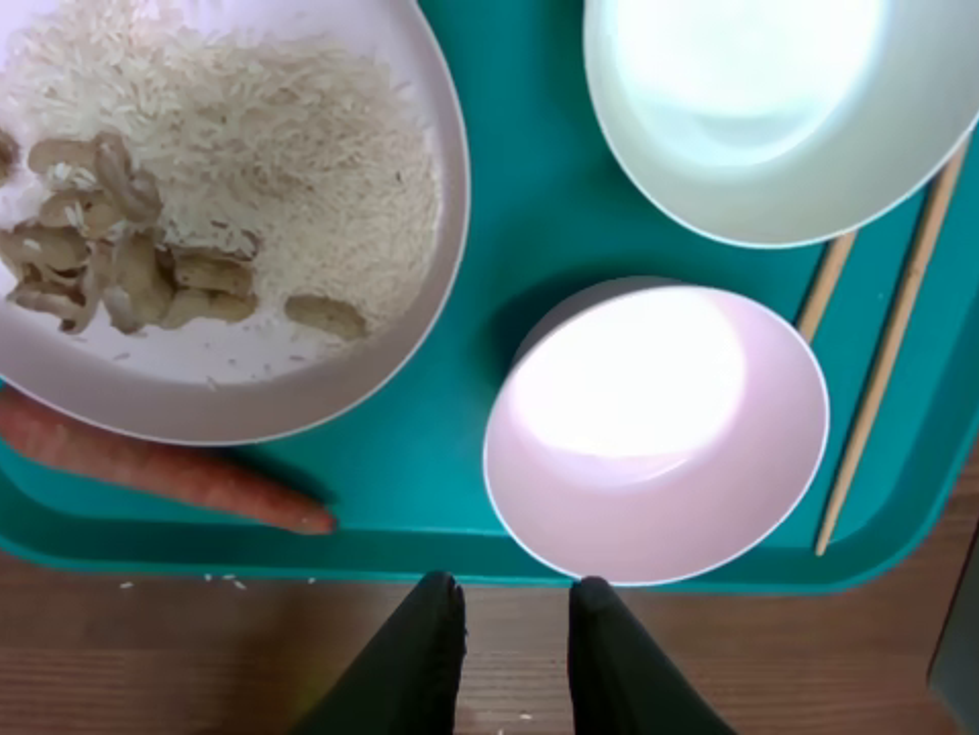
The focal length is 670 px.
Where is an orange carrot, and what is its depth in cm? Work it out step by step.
Location: (178, 472)
Edge pixels: (153, 493), (168, 446)
Apparent size = sqrt((168 - 153)**2 + (493 - 446)**2) = 49 px
Physical size ~ 1.8 cm
Depth = focal length * physical size / apparent size = 670 * 1.8 / 49 = 24.6 cm
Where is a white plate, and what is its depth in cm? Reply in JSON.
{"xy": [211, 384], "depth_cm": 24.8}
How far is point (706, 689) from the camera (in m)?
0.355
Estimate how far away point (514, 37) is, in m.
0.211
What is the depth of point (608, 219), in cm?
23.8
